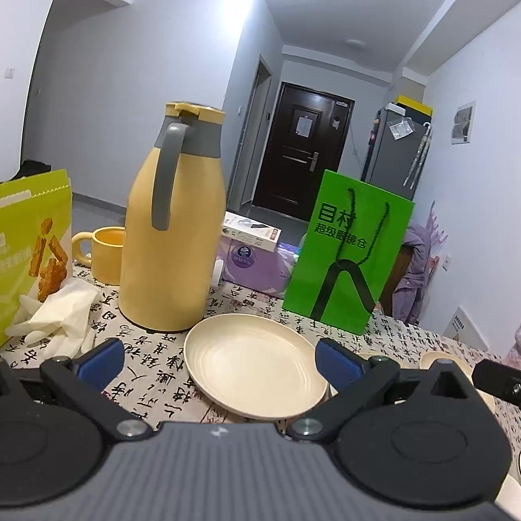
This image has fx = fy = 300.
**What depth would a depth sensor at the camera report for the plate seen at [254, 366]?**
Roughly 16.2 inches.

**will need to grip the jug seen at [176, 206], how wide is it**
Roughly 5.2 inches.

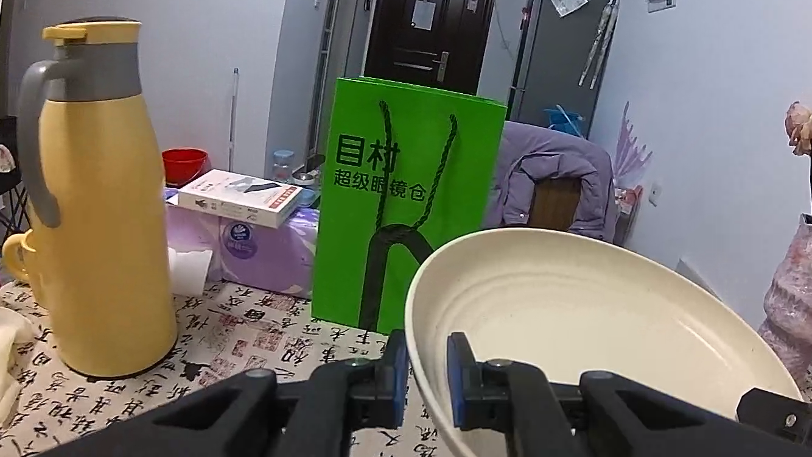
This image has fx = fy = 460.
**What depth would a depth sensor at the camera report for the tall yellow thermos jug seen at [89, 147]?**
Roughly 11.0 inches.

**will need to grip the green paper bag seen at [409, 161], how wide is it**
Roughly 6.8 inches.

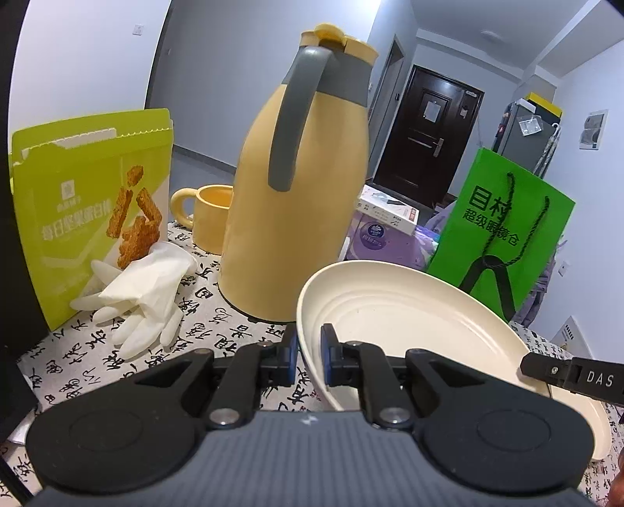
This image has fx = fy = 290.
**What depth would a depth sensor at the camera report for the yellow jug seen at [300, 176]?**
Roughly 9.9 inches.

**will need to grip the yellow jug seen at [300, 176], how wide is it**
Roughly 5.0 inches.

